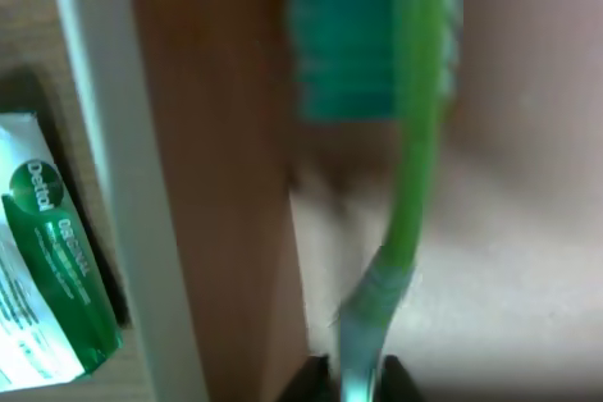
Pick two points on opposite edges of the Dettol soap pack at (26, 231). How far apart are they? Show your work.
Real size ≈ 8.6 cm
Opposite edges: (26, 113), (26, 388)
Size in the image = 388 − 113 = 275 px
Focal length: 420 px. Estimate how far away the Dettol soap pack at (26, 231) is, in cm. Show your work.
Distance from the camera = focal length × real size / size in the image = 420 × 8.6 / 275 = 13.1 cm
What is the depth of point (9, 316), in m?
0.12
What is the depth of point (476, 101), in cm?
12.7
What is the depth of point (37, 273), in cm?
12.7
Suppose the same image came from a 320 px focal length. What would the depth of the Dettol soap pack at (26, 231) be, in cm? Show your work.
Distance from the camera = focal length × real size / size in the image = 320 × 8.6 / 275 = 10.0 cm
